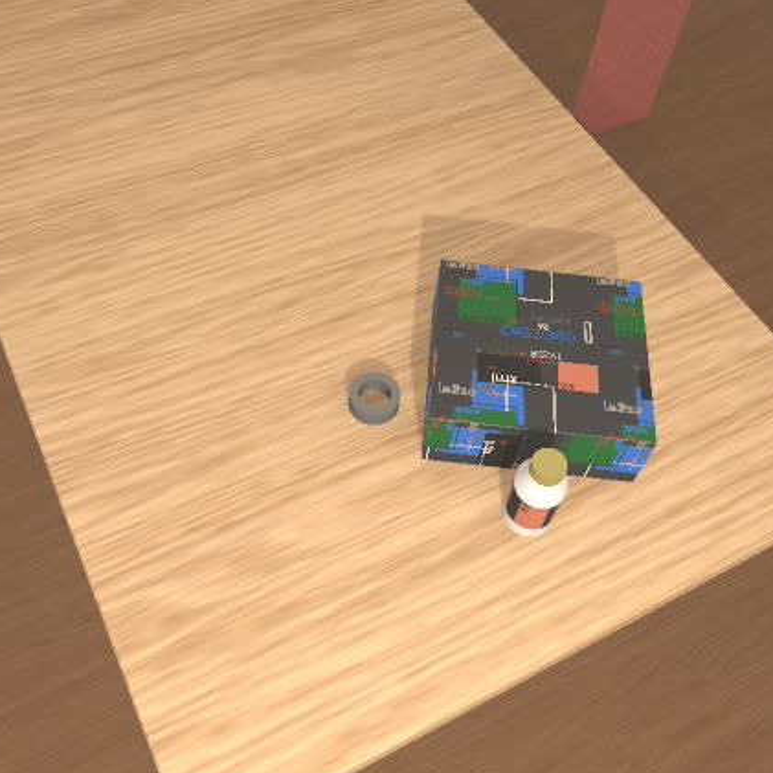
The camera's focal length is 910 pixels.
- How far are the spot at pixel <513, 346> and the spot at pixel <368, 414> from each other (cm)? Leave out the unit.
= 15.0
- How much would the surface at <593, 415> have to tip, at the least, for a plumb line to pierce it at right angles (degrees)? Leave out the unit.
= 0
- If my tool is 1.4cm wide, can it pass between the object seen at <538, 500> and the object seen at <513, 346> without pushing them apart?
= Yes.
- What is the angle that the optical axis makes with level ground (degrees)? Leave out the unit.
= 56
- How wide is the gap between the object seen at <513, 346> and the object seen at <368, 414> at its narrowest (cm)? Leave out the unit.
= 2.6
